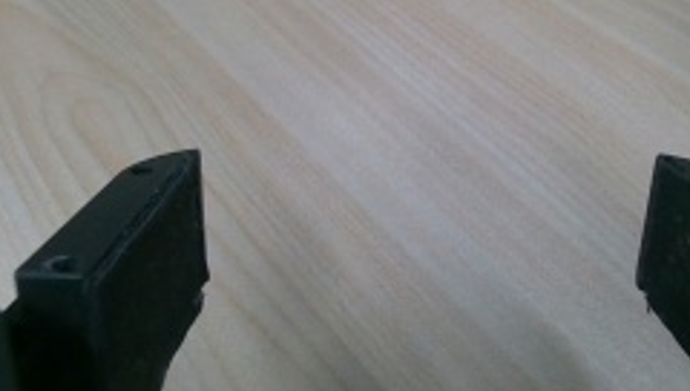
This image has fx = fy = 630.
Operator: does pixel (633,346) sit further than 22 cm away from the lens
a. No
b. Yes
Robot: a
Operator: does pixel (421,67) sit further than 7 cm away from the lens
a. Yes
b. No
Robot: a
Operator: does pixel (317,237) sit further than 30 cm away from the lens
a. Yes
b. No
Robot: b
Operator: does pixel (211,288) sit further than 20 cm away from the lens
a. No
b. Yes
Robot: a
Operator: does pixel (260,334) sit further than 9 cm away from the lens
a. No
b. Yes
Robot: b
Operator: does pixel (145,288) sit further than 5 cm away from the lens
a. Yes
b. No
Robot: a
